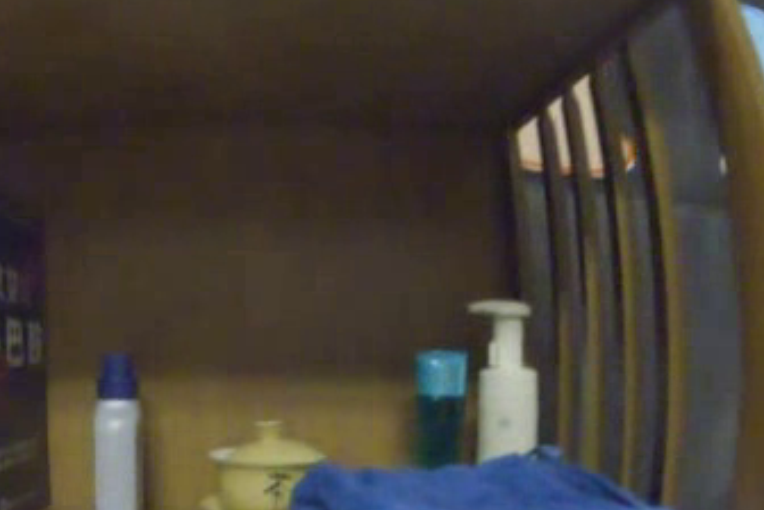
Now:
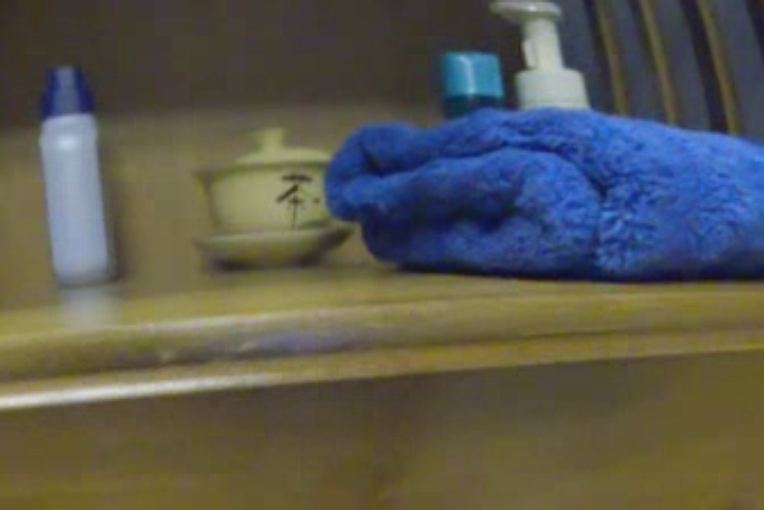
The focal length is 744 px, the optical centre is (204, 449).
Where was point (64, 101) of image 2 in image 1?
[116, 386]
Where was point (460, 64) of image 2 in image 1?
[431, 365]
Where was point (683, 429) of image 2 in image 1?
out of view
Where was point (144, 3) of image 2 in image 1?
[192, 274]
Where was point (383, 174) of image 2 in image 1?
out of view
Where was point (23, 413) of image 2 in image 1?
out of view
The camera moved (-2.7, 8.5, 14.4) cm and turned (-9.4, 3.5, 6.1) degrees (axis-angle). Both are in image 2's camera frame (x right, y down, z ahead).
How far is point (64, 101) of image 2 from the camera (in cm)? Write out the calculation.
Same point in image 1: (116, 386)
Lens distortion: too large to triangulate
Depth ≈ 34.3 cm
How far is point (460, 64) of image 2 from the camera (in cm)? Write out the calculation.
Same point in image 1: (431, 365)
Lens distortion: too large to triangulate
Depth ≈ 34.9 cm
